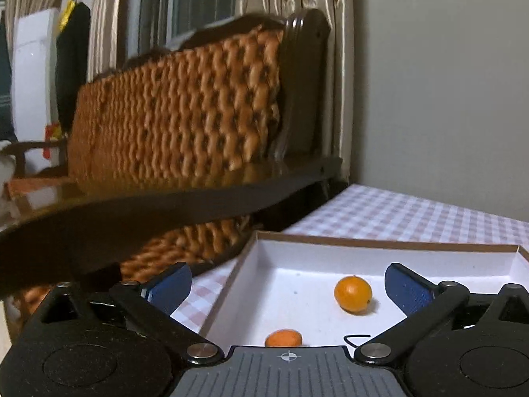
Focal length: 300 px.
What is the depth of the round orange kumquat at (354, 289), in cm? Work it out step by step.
Real size ≈ 3.4 cm
Edges: (344, 311), (361, 277)
Apparent size = √((361 − 344)² + (311 − 277)²) = 38 px
Depth = focal length × real size ÷ apparent size = 300 × 3.4 ÷ 38 = 26.8 cm
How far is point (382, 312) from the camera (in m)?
0.256
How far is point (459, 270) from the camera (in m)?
0.296
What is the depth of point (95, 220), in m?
0.229
